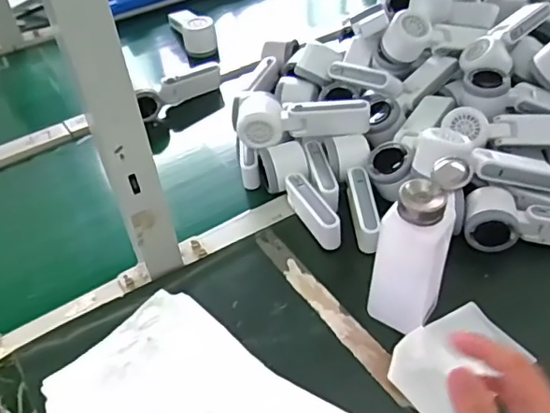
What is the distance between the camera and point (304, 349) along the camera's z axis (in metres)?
0.55

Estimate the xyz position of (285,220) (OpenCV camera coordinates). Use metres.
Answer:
(0.013, 0.016, 0.679)

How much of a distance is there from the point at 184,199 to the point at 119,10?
55.1cm

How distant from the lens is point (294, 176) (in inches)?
26.30

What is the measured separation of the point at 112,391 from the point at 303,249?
0.866 feet

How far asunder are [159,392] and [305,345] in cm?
15.3

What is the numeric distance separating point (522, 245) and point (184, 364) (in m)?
0.40

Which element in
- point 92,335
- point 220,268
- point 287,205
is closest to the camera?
point 92,335

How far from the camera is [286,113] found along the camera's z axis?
708mm

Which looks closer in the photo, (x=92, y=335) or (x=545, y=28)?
(x=92, y=335)

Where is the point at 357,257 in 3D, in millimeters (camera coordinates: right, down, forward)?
(93, 58, 629)

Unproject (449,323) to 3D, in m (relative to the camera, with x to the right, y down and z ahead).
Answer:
(0.170, 0.114, 0.536)

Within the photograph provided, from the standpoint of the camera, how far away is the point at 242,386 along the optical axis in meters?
0.48

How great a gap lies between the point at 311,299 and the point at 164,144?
41.5cm

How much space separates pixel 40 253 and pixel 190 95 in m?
0.34

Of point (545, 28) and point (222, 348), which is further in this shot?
point (545, 28)

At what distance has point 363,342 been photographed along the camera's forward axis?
0.55 metres

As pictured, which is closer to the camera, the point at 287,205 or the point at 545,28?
the point at 287,205

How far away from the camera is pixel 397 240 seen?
1.598ft

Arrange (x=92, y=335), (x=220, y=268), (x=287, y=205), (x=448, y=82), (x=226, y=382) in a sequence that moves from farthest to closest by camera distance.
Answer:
1. (x=448, y=82)
2. (x=287, y=205)
3. (x=220, y=268)
4. (x=92, y=335)
5. (x=226, y=382)

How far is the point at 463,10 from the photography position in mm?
794

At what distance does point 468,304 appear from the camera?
565 millimetres

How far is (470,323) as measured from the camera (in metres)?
0.54
